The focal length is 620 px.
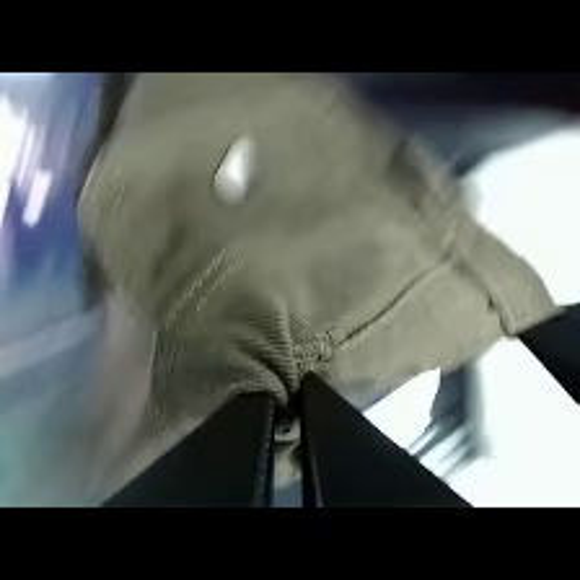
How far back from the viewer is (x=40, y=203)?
0.39 metres

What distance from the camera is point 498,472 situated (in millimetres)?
747

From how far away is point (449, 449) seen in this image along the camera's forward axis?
0.69m

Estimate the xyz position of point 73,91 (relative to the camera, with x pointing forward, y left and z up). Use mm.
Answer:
(401, 127, 134)

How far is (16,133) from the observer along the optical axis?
37.8 cm

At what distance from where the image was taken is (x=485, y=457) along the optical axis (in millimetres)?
735

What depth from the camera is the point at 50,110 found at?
39.2 centimetres

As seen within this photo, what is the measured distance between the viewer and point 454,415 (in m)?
0.70

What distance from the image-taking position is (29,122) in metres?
0.38

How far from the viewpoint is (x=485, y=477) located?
732mm
